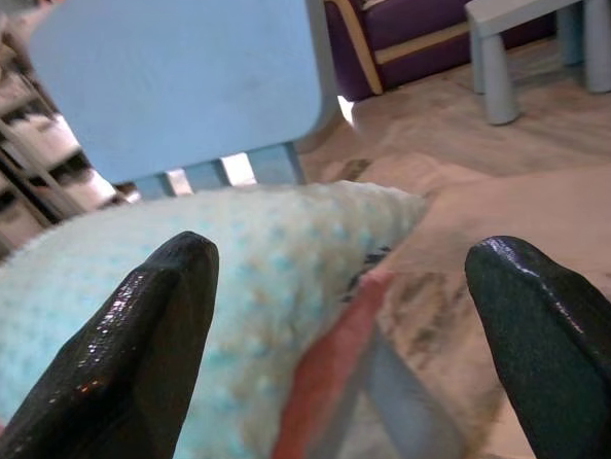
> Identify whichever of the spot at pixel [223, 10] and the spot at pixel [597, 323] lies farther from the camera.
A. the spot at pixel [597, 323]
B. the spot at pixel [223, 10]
B
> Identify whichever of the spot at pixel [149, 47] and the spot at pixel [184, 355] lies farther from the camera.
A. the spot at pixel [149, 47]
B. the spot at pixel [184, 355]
A
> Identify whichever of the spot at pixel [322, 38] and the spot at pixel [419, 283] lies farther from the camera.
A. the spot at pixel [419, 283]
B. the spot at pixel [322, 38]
A
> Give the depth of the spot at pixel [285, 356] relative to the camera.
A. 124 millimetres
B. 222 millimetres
B
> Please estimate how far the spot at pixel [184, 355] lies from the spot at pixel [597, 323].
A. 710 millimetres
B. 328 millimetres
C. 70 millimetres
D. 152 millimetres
C
